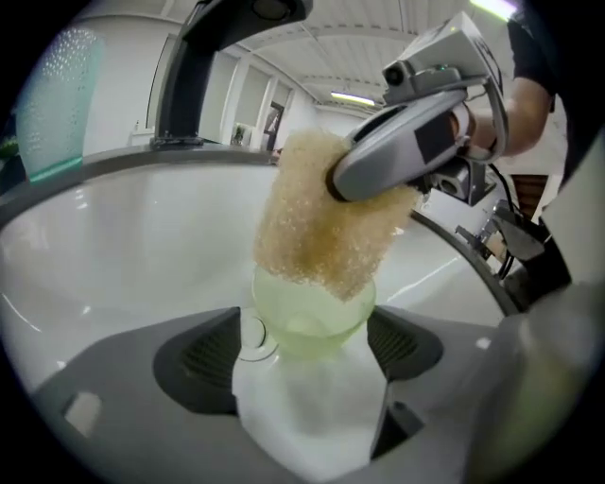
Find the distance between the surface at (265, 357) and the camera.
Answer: 0.4 feet
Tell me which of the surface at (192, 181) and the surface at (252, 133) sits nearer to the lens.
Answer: The surface at (192, 181)
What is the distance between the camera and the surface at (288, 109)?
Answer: 10.7 feet
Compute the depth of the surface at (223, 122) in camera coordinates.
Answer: 7.5 feet
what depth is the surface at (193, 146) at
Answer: 0.3 feet
